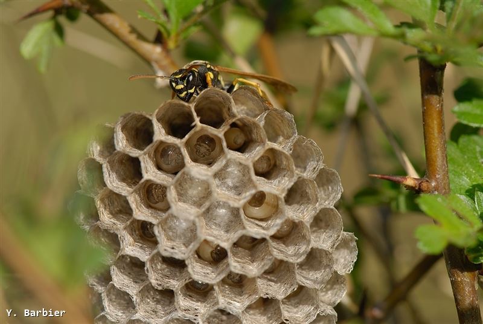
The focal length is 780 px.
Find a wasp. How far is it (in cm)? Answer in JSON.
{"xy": [212, 78], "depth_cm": 10.6}
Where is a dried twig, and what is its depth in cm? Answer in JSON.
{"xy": [370, 99], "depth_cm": 11.3}
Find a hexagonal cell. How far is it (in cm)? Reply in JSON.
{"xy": [177, 236], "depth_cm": 9.6}
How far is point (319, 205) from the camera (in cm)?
9.7
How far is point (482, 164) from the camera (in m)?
0.09
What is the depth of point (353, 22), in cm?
8.4
